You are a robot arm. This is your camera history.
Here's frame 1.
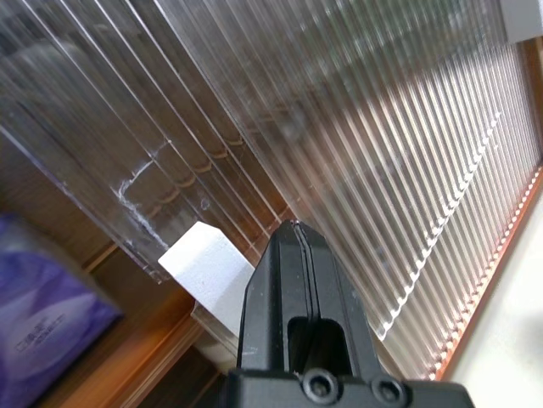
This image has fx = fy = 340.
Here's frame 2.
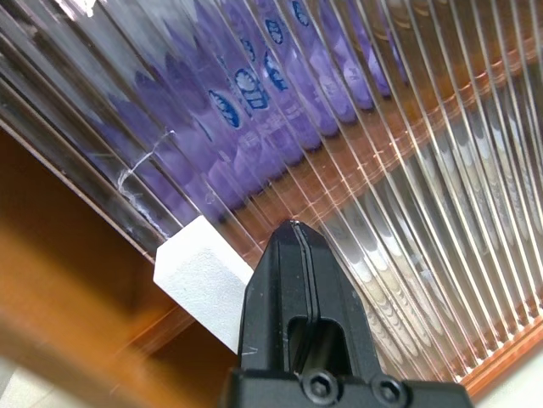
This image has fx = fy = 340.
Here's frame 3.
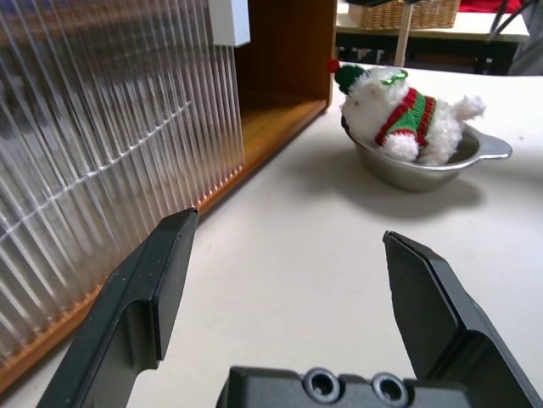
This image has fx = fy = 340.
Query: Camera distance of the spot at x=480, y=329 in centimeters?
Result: Approx. 6.9cm
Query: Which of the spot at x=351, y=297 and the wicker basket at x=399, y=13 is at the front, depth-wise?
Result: The spot at x=351, y=297
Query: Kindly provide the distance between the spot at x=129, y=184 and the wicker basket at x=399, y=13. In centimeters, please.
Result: Approx. 88.2cm
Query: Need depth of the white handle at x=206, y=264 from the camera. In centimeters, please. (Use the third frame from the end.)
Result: Approx. 8.5cm
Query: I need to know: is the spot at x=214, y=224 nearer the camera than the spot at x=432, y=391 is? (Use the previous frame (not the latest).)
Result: No
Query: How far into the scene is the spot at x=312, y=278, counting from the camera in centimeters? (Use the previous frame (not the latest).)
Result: Approx. 7.6cm
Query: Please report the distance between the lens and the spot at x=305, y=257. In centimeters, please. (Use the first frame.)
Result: Approx. 8.1cm
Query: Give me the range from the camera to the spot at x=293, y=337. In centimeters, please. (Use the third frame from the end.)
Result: Approx. 6.7cm
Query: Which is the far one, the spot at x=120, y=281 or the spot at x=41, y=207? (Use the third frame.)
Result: The spot at x=41, y=207
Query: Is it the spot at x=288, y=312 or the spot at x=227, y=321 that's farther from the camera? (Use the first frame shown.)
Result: The spot at x=227, y=321
